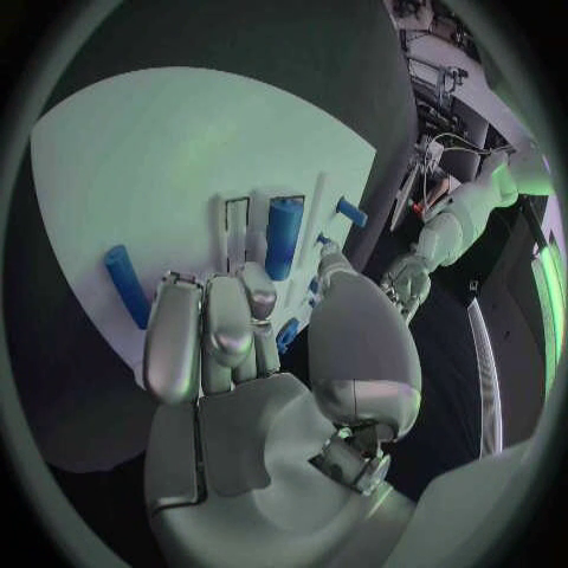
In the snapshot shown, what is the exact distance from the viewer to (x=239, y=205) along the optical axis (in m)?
0.11

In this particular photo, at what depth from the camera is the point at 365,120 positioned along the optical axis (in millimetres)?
165

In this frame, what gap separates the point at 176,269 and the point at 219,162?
0.07 meters

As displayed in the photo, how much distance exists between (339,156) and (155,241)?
204mm

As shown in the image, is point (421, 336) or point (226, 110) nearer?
point (226, 110)

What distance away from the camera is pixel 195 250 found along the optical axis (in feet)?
0.36

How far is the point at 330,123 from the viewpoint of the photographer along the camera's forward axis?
0.435 ft

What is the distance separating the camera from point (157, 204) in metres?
0.07

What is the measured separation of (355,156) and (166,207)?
0.24 meters

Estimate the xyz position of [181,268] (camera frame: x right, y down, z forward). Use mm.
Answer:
(-75, -9, 107)

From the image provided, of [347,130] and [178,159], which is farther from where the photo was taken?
[347,130]

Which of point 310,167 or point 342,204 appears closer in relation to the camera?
point 310,167

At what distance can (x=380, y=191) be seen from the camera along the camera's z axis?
352 mm

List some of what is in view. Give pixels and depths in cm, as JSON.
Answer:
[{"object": "blue cylinder", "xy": [282, 236], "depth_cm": 12.7}]

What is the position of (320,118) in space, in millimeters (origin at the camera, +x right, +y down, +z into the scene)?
(38, -128, 122)

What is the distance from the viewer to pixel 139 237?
0.07 metres

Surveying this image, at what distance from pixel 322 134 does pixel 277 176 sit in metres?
0.07

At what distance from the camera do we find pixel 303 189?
15.6cm
